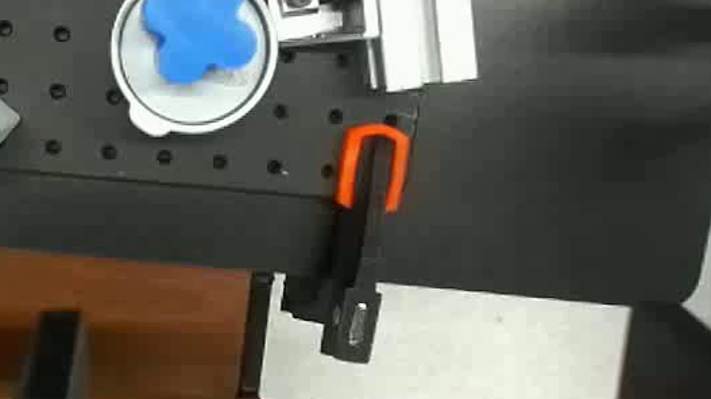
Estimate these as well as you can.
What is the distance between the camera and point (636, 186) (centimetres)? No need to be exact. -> Approx. 50cm
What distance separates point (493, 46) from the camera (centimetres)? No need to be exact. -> Approx. 47cm
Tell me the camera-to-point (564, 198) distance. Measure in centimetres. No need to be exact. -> Approx. 49cm
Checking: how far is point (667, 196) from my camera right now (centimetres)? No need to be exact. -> Approx. 50cm
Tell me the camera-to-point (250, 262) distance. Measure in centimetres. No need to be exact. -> Approx. 46cm
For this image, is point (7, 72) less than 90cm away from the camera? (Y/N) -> Y
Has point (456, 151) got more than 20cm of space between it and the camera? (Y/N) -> Y
